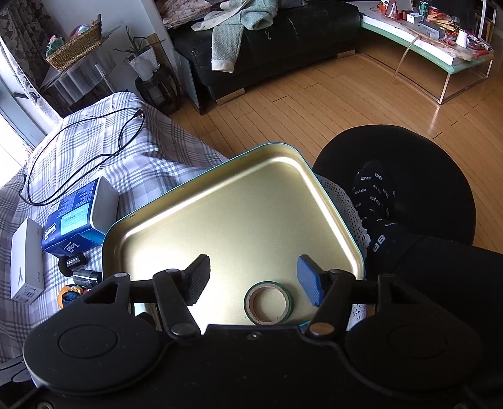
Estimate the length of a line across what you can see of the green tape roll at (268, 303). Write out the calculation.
Actual span ≈ 5.0 cm
Opposite edges: (243, 303), (293, 303)
Apparent span = 293 − 243 = 50 px
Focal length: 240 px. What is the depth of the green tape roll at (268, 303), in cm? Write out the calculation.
Distance from the camera = focal length × actual span ÷ apparent span = 240 × 5.0 ÷ 50 = 24.0 cm
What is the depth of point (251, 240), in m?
0.268
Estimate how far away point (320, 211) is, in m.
0.262
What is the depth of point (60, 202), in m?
0.323
